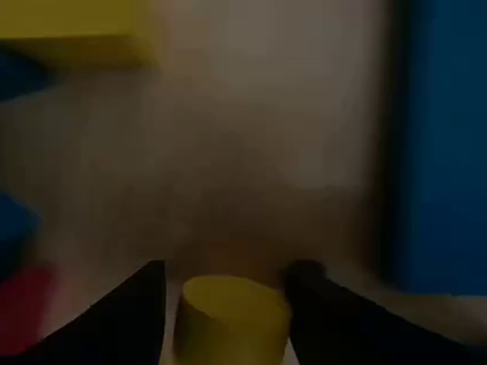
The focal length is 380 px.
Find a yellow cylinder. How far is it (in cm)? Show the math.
Pixel: (231, 329)
Edge pixels: (173, 343), (283, 353)
Size in pixels = √((283 - 173)² + (353 - 343)²) = 110 px
Physical size ≈ 2.6 cm
Distance = focal length · physical size / size in pixels = 380 · 2.6 / 110 = 9.0 cm
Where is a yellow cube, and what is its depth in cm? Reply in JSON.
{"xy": [69, 32], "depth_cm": 7.1}
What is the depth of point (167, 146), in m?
0.102
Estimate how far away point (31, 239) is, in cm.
11.0
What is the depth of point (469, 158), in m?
0.081
